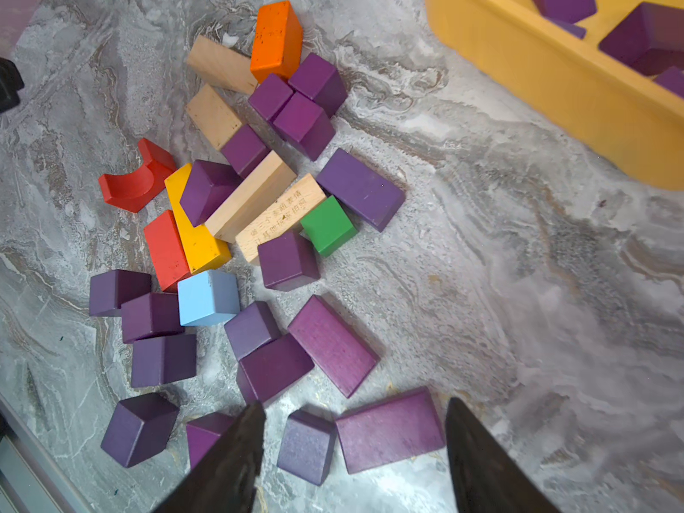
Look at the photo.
A card covers exactly one half of the image, right or left. Which half must it be if the blue block located at 208,291 is showing?
Right.

If my eyes are on the green block located at 328,225 and I'm where the camera is, should I glance right or left to spot the blue block located at 208,291?
Left.

Moving from the purple brick located at 137,435 to the green block located at 328,225, does the horizontal pixel coordinate increase?
Yes.

